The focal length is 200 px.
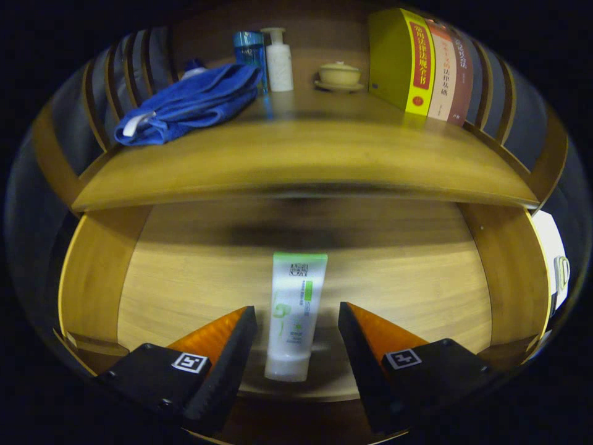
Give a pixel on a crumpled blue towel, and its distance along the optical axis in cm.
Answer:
(193, 102), 16.3 cm

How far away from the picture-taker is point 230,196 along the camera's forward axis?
0.421 ft

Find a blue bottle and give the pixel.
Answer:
(249,52)

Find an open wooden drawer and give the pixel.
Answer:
[94, 278]

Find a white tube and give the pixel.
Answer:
(293, 312)

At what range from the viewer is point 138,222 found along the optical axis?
0.628 ft

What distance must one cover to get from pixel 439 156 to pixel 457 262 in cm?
12.7

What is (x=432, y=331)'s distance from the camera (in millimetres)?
118

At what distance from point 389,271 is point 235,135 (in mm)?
210

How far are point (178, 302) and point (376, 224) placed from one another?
21.1cm

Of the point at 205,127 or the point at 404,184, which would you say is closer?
the point at 404,184

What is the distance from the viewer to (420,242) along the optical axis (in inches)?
7.00

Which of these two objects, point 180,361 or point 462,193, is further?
point 462,193

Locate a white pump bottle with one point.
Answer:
(278, 62)

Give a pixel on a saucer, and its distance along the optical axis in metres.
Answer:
(340,87), 0.291 metres

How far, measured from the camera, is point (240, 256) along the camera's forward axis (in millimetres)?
178

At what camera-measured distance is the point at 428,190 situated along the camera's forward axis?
0.119 m

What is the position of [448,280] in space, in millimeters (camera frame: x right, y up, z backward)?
(150, -63, -149)

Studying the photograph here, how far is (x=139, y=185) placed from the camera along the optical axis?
141 millimetres

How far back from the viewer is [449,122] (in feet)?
0.743

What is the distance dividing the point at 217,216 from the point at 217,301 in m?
0.104

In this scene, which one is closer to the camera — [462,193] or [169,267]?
[462,193]

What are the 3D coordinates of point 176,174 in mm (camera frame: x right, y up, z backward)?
(-100, 47, -144)
